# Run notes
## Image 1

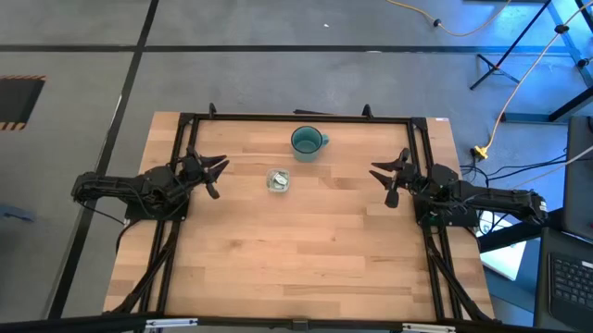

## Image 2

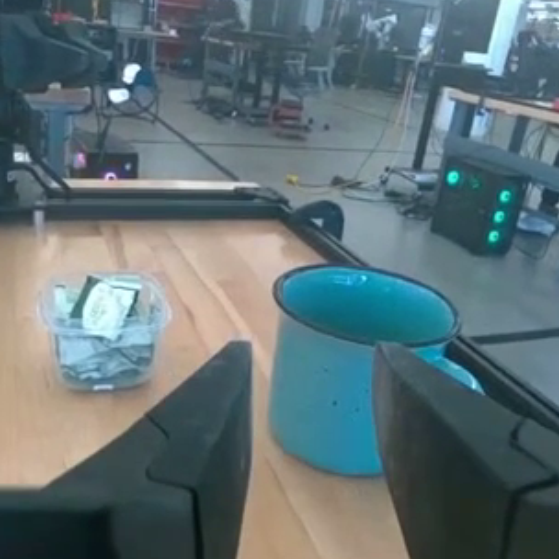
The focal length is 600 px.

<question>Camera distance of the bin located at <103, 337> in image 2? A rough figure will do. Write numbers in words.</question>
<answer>thirty-nine centimetres</answer>
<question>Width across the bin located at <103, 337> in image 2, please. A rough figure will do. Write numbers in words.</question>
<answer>seven centimetres</answer>
